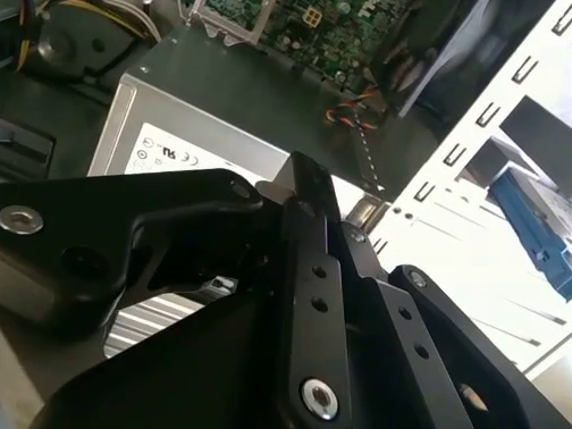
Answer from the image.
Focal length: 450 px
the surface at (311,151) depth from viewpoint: 23 cm
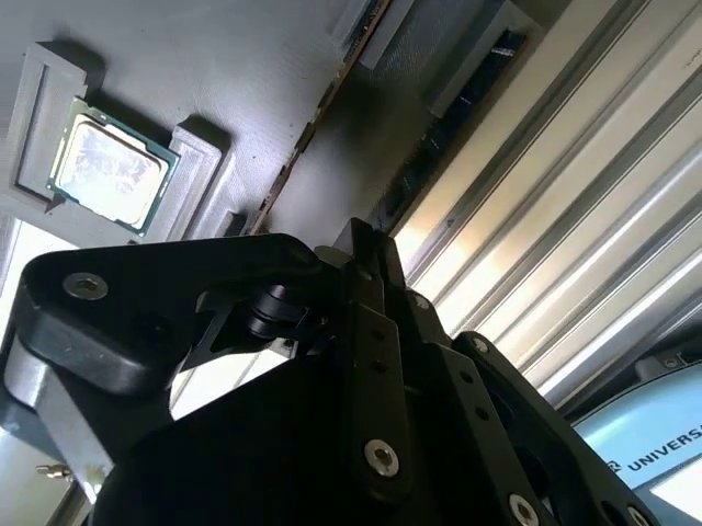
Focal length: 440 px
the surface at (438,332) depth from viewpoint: 11 cm
